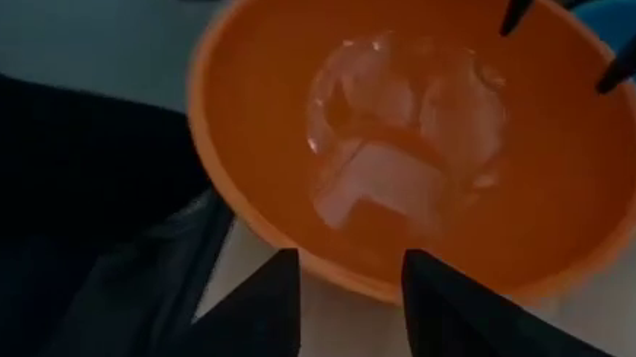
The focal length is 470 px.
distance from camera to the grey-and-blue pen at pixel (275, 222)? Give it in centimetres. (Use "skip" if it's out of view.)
skip

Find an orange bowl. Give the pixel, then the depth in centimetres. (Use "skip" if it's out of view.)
(419, 111), 30.7 cm

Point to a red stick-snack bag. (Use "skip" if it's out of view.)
skip

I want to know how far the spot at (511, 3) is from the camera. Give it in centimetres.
21.4 cm

